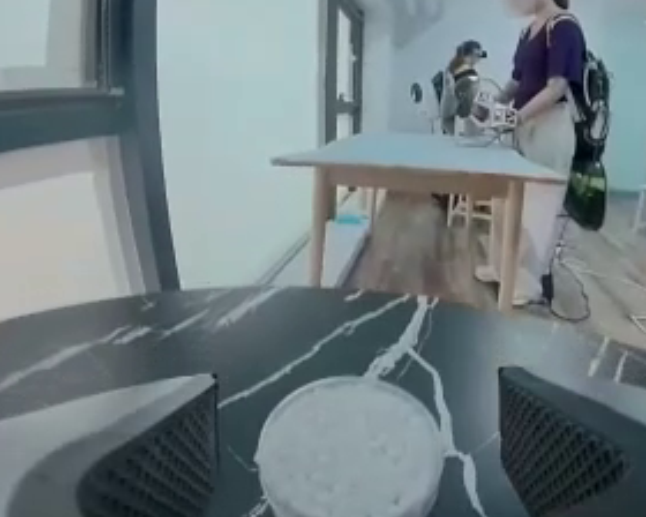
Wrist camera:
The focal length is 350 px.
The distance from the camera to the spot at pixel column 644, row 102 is 8.8 feet.
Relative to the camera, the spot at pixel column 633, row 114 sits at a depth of 9.1 feet.
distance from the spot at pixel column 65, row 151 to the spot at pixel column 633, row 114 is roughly 15.4 feet
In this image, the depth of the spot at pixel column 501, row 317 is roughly 0.9 feet.
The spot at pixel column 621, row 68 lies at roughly 8.6 feet from the camera.
